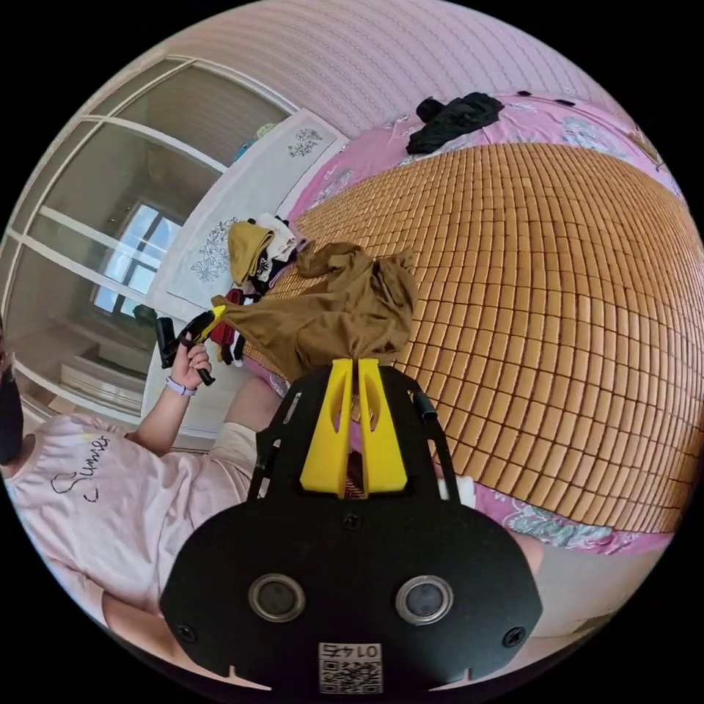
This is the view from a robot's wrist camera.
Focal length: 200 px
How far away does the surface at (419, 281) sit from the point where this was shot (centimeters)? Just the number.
34.3

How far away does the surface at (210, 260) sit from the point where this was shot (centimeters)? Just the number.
85.2

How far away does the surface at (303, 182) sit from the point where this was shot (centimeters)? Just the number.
101.1

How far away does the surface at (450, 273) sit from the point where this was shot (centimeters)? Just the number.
30.9

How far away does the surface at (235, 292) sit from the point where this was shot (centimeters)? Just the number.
70.7

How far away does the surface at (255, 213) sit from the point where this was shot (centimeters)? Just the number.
91.5

